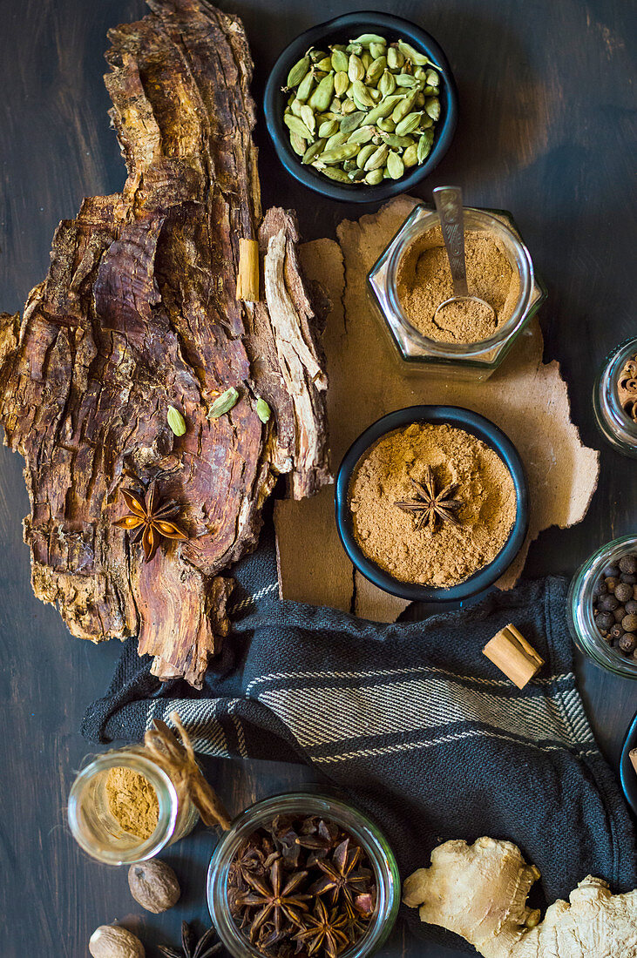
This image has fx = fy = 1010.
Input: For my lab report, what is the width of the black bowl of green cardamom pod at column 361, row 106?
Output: 3.5 in
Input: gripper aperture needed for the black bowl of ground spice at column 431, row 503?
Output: 3.5 in
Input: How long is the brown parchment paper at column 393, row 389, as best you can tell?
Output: 7.6 in
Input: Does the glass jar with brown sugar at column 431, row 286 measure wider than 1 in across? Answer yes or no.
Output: Yes
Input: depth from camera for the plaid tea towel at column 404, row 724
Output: 18.4 in
